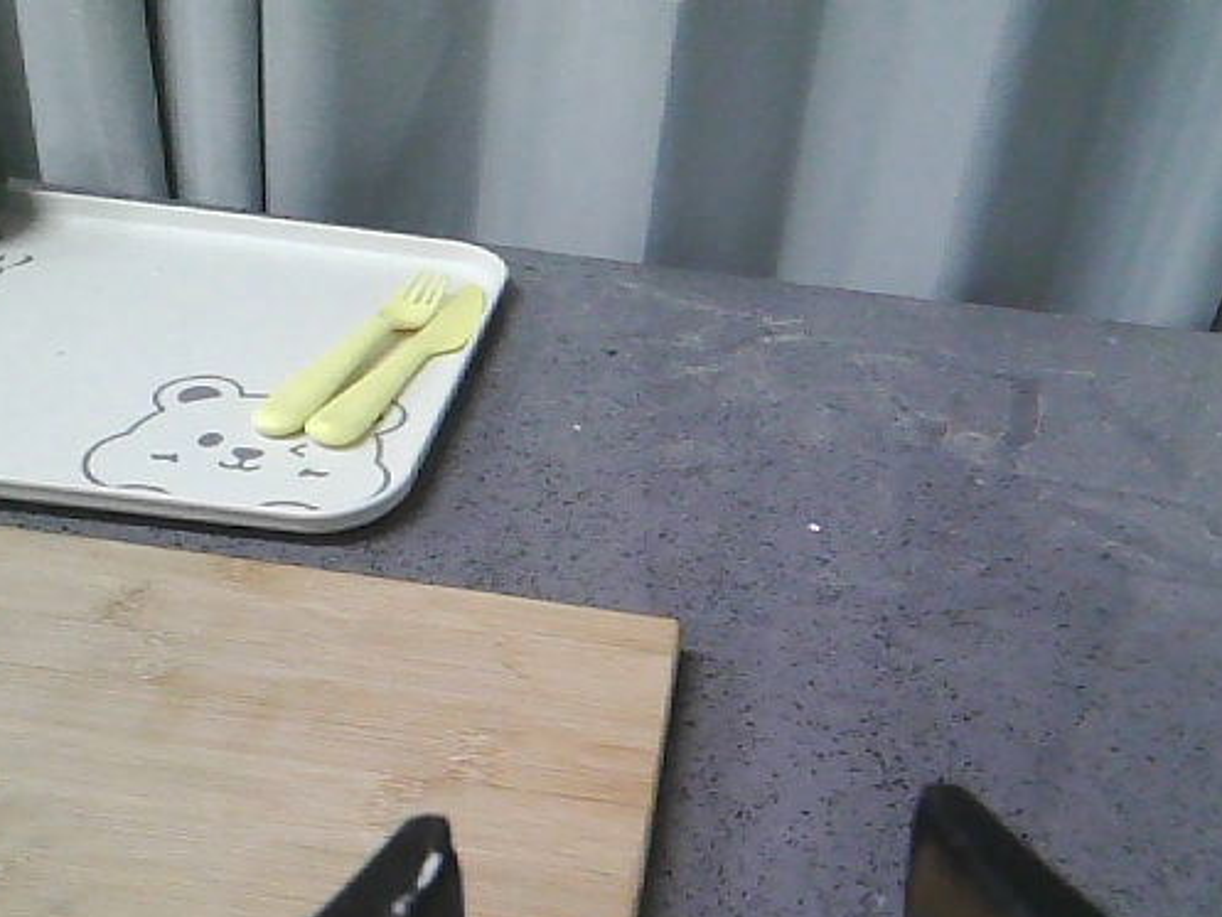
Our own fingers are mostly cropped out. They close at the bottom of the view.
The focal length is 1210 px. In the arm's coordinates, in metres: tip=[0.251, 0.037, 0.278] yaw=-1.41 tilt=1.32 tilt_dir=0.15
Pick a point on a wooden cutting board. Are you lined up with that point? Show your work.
Wooden cutting board: pixel (156, 748)
Spot straight below the gripper: below the picture
Error right in the picture ≈ -0.138 m
Error up in the picture ≈ 0.167 m
Picture right, in the arm's axes = (cos(yaw), sin(yaw)) = (cos(-1.41), sin(-1.41)) = (0.160, -0.987)
Picture up, in the arm's axes = (-sin(yaw), cos(yaw)) = (0.987, 0.160)
Move = error right × picture right + error up × picture up = -0.138 × (0.160, -0.987) + 0.167 × (0.987, 0.160) = (0.143, 0.163) m
Goal = tip + move = (0.251, 0.037) + (0.143, 0.163) = (0.394, 0.200) m
Length of the move = √(0.143² + 0.163²) = 0.217 m
Lined up (within 0.02 m)? 0.217 ≥ 0.02, so no
